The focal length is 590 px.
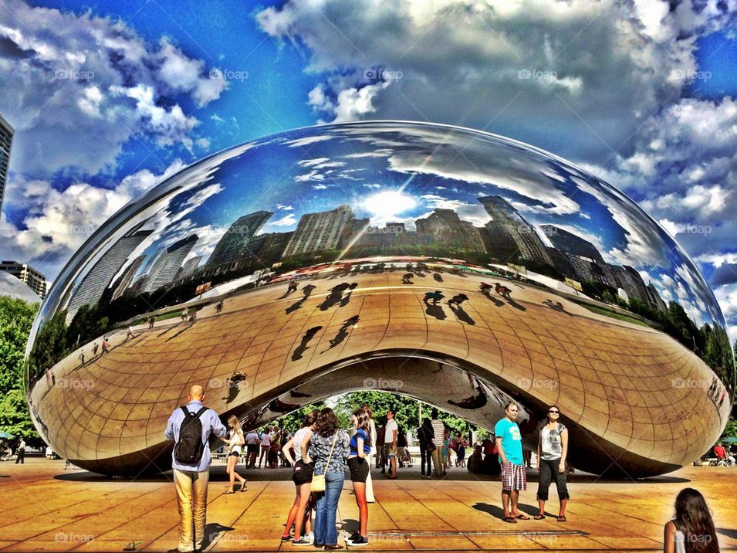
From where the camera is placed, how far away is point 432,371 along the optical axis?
8.34 meters

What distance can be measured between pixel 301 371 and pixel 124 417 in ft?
6.70

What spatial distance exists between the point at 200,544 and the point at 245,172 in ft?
12.5

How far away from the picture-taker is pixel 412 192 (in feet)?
20.4

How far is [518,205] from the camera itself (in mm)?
6411

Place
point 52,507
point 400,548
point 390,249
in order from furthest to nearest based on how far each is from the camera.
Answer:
point 52,507 > point 390,249 > point 400,548

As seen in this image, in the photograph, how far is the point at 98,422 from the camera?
262 inches

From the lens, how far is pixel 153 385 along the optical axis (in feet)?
20.8

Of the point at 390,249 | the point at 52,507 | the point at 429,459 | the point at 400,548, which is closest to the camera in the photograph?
the point at 400,548

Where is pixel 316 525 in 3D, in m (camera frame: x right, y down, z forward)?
(-0.47, 2.29, 5.42)

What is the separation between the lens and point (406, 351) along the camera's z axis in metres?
6.49

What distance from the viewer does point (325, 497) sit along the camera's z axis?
214 inches

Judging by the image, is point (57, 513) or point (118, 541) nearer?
point (118, 541)

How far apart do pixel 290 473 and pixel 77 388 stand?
8206 millimetres

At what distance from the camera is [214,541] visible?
544 cm

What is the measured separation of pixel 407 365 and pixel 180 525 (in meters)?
3.79

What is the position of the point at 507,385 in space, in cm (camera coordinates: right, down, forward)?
(164, 128, 695)

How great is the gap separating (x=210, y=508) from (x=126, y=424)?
1713 millimetres

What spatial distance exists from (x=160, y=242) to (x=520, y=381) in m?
4.35

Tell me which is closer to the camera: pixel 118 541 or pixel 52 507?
pixel 118 541

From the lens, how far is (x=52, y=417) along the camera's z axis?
719cm

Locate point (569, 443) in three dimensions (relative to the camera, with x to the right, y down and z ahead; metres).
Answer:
(2.46, 2.04, 7.21)

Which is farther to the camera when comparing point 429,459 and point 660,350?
point 429,459
